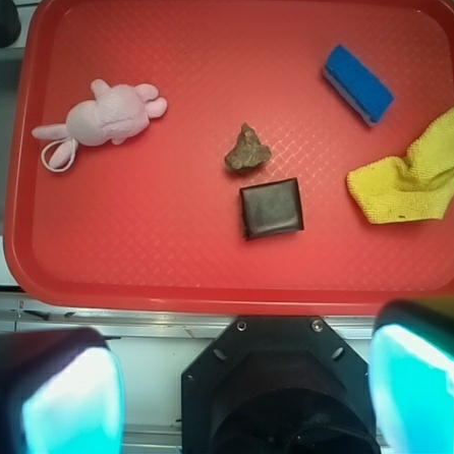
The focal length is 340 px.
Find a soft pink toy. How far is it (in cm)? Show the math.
Pixel: (121, 108)
Endpoints: (44, 147), (153, 85)
Apparent size = sqrt((153 - 44)^2 + (147 - 85)^2) = 125 px
Actual size: about 10.2 cm
Distance = focal length * actual size / apparent size = 340 * 10.2 / 125 = 27.7 cm
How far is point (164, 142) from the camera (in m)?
0.29
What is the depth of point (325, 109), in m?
0.29
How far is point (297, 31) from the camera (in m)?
0.30
